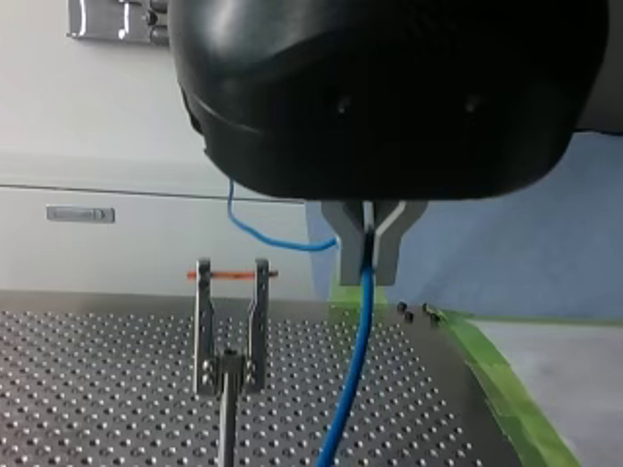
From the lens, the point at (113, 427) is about 41.6 cm away.
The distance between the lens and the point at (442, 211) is 100.9 cm.
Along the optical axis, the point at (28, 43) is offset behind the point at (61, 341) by 73.8 cm.
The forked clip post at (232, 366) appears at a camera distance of 26.8 cm.
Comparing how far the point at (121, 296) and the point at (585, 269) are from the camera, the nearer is the point at (121, 296).
